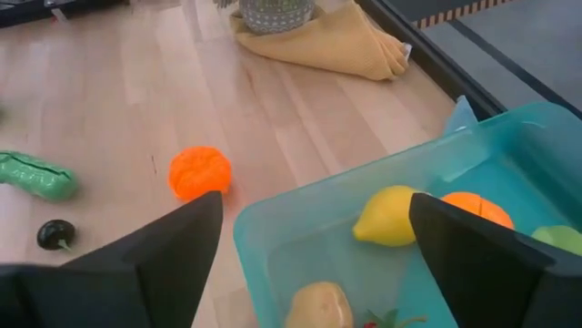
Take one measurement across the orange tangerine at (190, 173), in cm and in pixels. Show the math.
Physical span ≈ 5.3 cm
Edge pixels: (167, 179), (231, 165)
Span in pixels = sqrt((231 - 167)^2 + (179 - 165)^2) = 66 px
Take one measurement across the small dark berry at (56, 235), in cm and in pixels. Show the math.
Physical span ≈ 2.4 cm
Edge pixels: (56, 220), (56, 250)
Span in pixels = 250 - 220 = 30 px
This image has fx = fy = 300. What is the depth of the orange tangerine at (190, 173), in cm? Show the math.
Depth = focal length * physical span / span in pixels = 300 * 5.3 / 66 = 24.1 cm
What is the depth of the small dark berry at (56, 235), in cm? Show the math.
Depth = focal length * physical span / span in pixels = 300 * 2.4 / 30 = 24.0 cm
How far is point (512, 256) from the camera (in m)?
0.065
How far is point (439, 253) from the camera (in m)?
0.090
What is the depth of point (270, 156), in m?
0.289
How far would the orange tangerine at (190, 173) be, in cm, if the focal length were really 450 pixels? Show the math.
Depth = focal length * physical span / span in pixels = 450 * 5.3 / 66 = 36.1 cm
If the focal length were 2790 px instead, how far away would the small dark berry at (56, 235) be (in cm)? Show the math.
Depth = focal length * physical span / span in pixels = 2790 * 2.4 / 30 = 223.2 cm
